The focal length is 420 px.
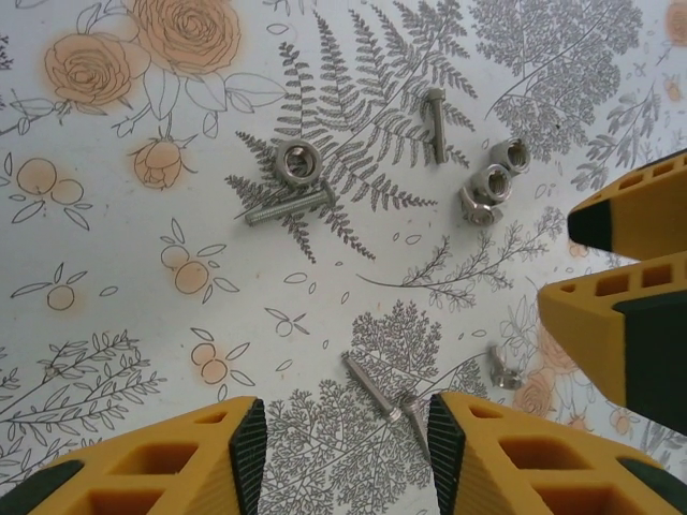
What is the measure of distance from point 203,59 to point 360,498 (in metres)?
0.19

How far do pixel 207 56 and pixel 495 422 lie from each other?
6.46 inches

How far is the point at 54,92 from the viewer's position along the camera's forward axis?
0.15 meters

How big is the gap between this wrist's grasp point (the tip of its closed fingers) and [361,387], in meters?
0.09

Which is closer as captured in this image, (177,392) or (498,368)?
(177,392)

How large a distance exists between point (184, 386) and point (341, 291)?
73 mm

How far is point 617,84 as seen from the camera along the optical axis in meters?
0.26

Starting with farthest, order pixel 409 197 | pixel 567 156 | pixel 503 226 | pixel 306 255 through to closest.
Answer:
pixel 567 156 → pixel 503 226 → pixel 409 197 → pixel 306 255

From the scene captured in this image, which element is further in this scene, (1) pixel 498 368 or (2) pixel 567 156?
(2) pixel 567 156

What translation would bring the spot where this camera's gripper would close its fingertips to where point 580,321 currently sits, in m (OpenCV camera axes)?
(0.073, -0.015, 0.037)

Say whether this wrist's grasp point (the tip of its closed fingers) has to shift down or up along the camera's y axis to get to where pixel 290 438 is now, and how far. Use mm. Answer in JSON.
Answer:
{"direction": "down", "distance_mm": 39}

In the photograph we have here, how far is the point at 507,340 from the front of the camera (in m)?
0.22

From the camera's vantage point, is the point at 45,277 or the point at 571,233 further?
the point at 571,233

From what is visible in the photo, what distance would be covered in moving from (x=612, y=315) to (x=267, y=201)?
4.95 inches

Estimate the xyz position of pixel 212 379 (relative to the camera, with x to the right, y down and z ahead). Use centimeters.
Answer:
(-4.8, 4.6, 16.1)

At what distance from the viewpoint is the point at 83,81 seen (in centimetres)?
15.0

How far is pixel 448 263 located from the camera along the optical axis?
205mm

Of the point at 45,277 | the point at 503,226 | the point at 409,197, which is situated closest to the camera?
the point at 45,277

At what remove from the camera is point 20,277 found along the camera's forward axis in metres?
0.14

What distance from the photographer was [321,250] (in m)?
0.18

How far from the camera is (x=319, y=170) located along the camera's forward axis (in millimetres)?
173

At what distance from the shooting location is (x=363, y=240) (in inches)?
7.43

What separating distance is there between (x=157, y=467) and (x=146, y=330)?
9.1 cm

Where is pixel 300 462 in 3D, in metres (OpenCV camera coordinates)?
(-0.016, 0.084, 0.172)

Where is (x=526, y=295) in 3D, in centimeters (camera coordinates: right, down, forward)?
(10.0, 2.0, 22.4)

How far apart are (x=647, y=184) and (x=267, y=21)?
171mm

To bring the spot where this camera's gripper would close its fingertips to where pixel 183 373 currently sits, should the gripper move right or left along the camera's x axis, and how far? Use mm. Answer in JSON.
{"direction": "left", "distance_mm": 60}
